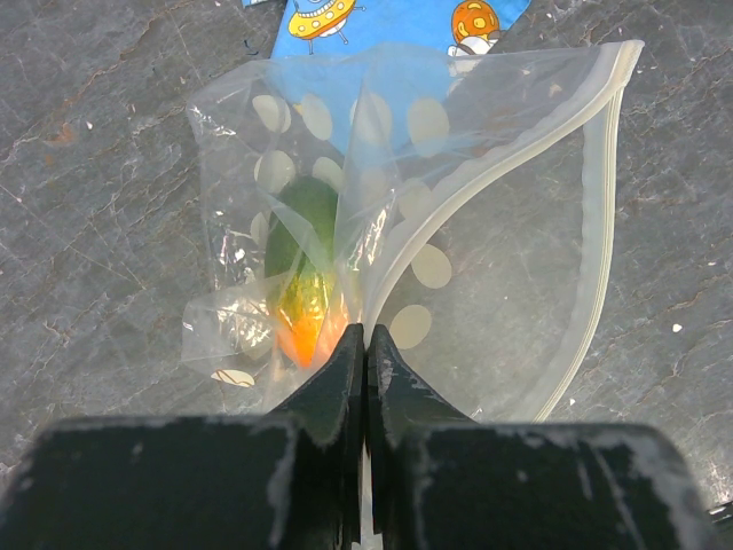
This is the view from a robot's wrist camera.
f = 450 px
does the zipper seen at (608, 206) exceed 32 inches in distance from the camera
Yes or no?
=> no
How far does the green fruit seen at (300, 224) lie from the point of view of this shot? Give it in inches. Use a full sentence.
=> Seen from the camera, the green fruit seen at (300, 224) lies at a depth of 11 inches.
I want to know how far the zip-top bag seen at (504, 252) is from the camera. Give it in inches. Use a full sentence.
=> The zip-top bag seen at (504, 252) sits 13 inches from the camera.
